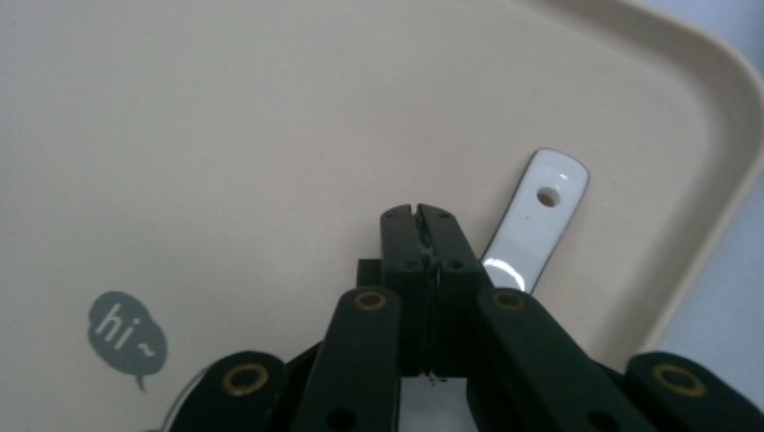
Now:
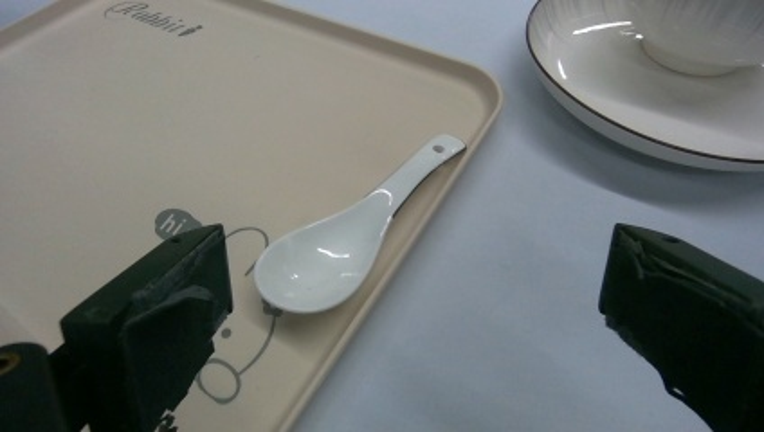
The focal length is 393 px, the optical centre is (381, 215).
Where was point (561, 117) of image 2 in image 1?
out of view
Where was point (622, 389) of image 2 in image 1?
out of view
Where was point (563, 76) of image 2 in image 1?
out of view
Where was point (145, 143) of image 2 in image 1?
[85, 141]
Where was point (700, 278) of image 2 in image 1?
on the gripper
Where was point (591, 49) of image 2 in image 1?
out of view
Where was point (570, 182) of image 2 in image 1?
out of view
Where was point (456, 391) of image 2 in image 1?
out of view
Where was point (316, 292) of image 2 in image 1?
out of view
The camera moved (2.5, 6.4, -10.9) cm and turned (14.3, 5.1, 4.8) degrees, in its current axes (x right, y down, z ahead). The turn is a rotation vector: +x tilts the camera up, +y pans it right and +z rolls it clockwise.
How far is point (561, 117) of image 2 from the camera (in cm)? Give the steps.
Same point in image 1: out of view, so can't triangulate
Estimated depth ≈ 23.8 cm
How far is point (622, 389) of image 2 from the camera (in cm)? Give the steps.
Same point in image 1: out of view, so can't triangulate
Estimated depth ≈ 15.6 cm
